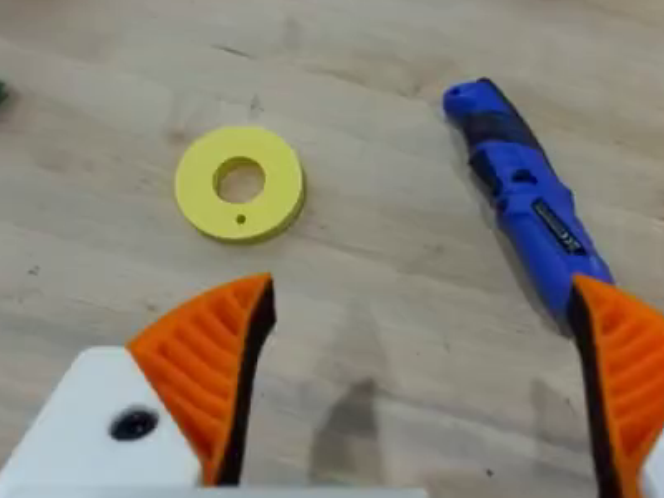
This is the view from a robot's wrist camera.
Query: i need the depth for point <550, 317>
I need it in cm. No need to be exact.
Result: Estimated at 41 centimetres.
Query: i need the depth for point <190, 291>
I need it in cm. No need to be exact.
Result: Estimated at 44 centimetres.
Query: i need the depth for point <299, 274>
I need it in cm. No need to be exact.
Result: Estimated at 44 centimetres.
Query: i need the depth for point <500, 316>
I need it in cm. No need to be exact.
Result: Estimated at 42 centimetres.
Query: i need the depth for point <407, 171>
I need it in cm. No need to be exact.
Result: Estimated at 46 centimetres.
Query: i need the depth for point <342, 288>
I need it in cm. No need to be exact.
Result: Estimated at 43 centimetres.
